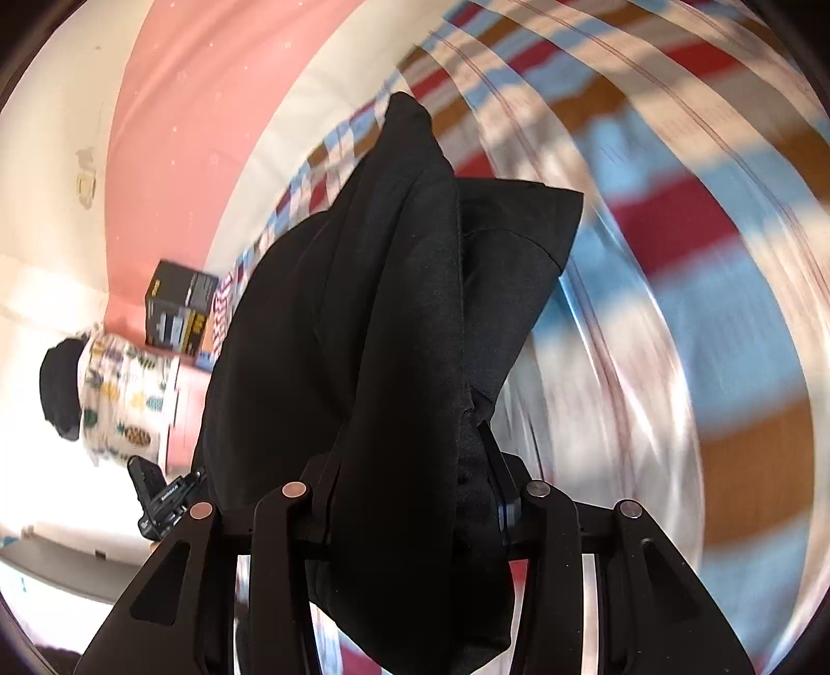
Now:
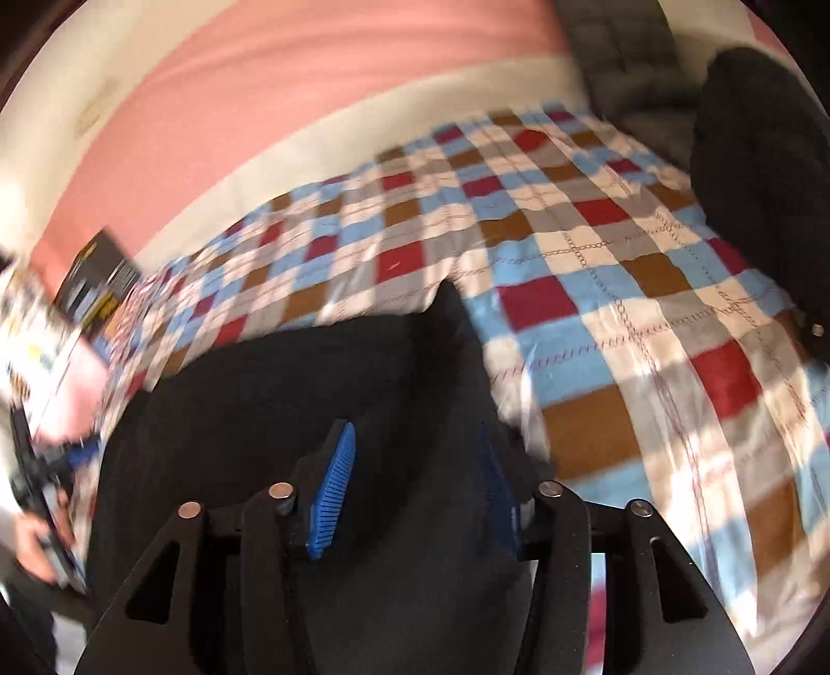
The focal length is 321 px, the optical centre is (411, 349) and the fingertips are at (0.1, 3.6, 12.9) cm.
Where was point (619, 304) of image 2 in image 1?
[790, 219]
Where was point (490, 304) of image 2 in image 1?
[607, 235]
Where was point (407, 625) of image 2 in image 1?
out of view
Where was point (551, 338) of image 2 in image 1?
[712, 291]
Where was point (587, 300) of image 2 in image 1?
[747, 213]
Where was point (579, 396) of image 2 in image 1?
[757, 411]
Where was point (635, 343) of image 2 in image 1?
[827, 309]
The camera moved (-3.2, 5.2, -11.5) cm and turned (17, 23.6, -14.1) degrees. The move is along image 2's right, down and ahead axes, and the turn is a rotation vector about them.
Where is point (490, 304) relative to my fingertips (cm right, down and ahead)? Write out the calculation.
Same point in image 1: (607, 235)
Lens distortion: too large to triangulate
Depth ≈ 32.1 cm
Right of the camera ≈ 8.1 cm
Down from the camera ≈ -4.7 cm
From the fingertips = (right, down, depth) - fingertips = (8.1, -4.7, 32.1) - (0.1, 3.6, 12.9) = (8.0, -8.3, 19.2) cm
Between the fingers? no
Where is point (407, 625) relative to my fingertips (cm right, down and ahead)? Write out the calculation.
Same point in image 1: out of view, so can't triangulate
Depth ≈ 14.4 cm
Right of the camera ≈ -0.2 cm
Down from the camera ≈ 17.2 cm
From the fingertips = (right, down, depth) - fingertips = (-0.2, 17.2, 14.4) - (0.1, 3.6, 12.9) = (-0.3, 13.6, 1.5) cm
Between the fingers? no
